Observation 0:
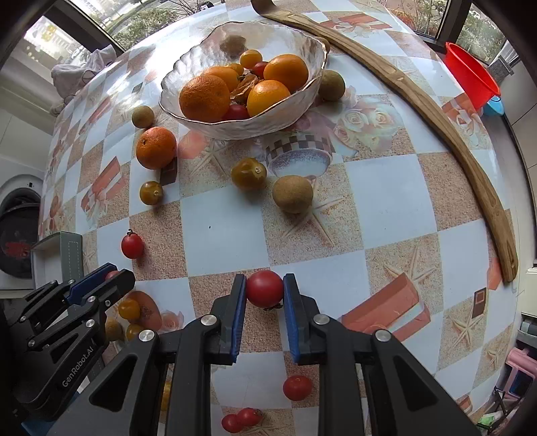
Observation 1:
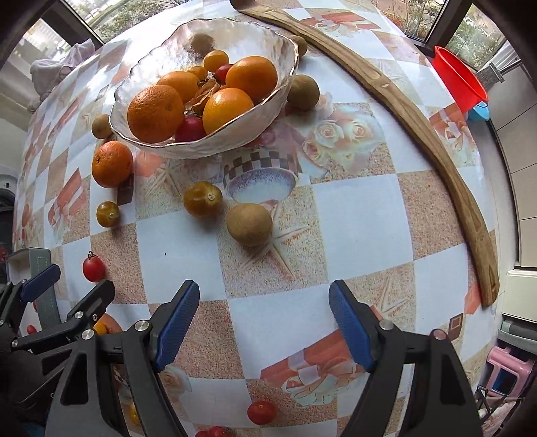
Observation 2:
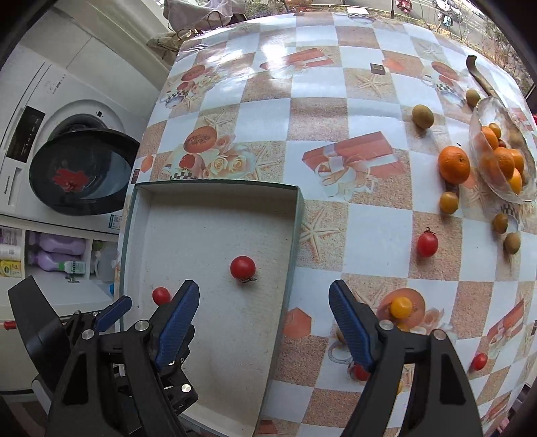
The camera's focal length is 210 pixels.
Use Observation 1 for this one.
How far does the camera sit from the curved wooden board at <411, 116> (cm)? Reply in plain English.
It's 11.2 cm away.
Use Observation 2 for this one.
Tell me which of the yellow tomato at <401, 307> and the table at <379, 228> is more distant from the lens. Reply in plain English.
It would be the table.
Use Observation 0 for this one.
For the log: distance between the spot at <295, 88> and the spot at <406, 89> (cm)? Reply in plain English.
About 10.4 cm, straight-line.
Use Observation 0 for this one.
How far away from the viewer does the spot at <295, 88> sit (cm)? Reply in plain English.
Roughly 12.9 cm from the viewpoint.
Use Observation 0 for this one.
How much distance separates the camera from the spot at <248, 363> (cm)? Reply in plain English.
It's about 13.5 cm away.
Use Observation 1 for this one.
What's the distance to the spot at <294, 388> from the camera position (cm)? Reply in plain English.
Roughly 11.7 cm from the viewpoint.
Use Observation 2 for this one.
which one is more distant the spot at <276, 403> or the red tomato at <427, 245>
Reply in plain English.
The spot at <276, 403>, it's more distant.
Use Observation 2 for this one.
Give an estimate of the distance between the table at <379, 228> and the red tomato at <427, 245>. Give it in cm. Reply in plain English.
Just about 4.8 cm.
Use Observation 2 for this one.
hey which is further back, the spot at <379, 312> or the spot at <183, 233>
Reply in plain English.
That's the spot at <183, 233>.
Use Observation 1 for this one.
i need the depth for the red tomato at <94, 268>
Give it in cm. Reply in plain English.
About 12.5 cm.
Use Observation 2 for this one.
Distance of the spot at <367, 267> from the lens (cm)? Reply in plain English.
Around 16.6 cm.
